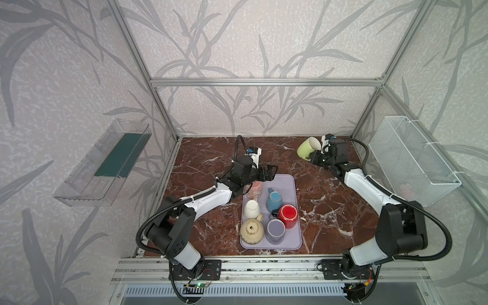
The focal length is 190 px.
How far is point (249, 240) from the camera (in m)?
0.76
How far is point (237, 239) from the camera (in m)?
0.83
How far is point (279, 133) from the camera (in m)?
1.27
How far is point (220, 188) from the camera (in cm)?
60.9
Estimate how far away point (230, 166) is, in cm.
69.5
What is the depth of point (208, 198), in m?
0.55
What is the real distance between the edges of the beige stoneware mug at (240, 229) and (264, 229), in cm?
10.0
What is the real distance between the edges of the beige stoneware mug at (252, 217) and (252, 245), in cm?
10.7
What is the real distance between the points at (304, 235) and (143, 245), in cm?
64.5
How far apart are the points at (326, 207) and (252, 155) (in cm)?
47.1
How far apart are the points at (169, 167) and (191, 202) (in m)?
0.71
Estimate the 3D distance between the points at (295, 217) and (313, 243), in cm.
14.5
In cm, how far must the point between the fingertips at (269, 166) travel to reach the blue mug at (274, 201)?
15.7
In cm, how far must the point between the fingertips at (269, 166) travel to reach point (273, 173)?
7.3
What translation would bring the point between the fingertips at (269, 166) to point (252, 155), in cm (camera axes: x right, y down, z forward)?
-7.5, -5.2, -8.4
